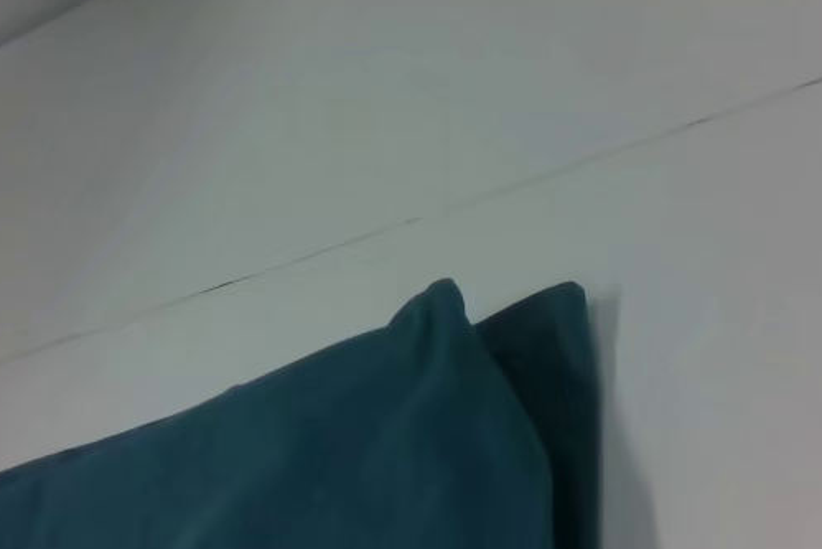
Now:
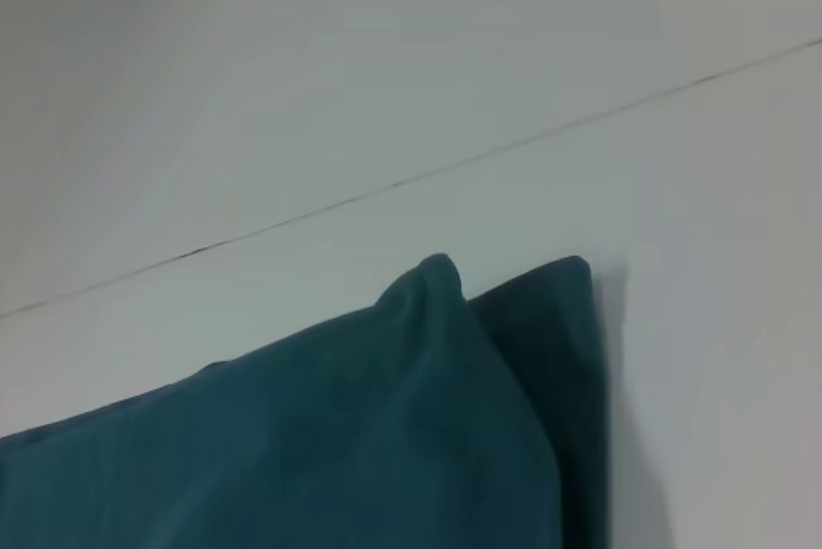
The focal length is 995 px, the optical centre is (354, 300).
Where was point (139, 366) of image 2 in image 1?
[167, 390]
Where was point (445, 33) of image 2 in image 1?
[457, 82]
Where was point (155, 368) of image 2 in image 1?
[183, 392]
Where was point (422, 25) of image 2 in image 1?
[436, 74]
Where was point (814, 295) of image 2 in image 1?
[790, 316]
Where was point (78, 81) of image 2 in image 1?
[113, 129]
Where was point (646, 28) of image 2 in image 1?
[642, 76]
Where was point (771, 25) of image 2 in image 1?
[757, 72]
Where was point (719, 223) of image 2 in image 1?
[705, 252]
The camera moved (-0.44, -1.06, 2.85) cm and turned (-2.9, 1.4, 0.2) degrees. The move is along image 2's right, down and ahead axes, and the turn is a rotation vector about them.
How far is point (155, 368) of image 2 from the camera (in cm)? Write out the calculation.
Match in image 1: (183, 392)
Lens distortion: small
Without the rotation = (183, 392) rotated by (2.9, -1.4, -0.2) degrees = (159, 342)
Parallax in y = 342 - 368 = -26 px
Pixels from centre = 342 - 300 = 42 px
Depth = (focal length * move down - pixels from centre * move ahead) / parallax = (995 * (-1.06) - 42 * 2.85) / (-26) = (-1054.7 - 119.7) / (-26) = -1174.4 / (-26) = 45.2 cm
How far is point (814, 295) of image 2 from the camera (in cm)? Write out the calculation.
Match in image 1: (790, 316)
Lens distortion: small
Without the rotation = (790, 316) rotated by (2.9, -1.4, -0.2) degrees = (761, 264)
Parallax in x = 761 - 814 = -53 px
Pixels from centre = 761 - 354 = 407 px
Depth = (focal length * move right - pixels from centre * move ahead) / parallax = (995 * (-0.44) - 407 * 2.85) / (-53) = (-437.8 - 1159.95) / (-53) = -1597.75 / (-53) = 30.1 cm
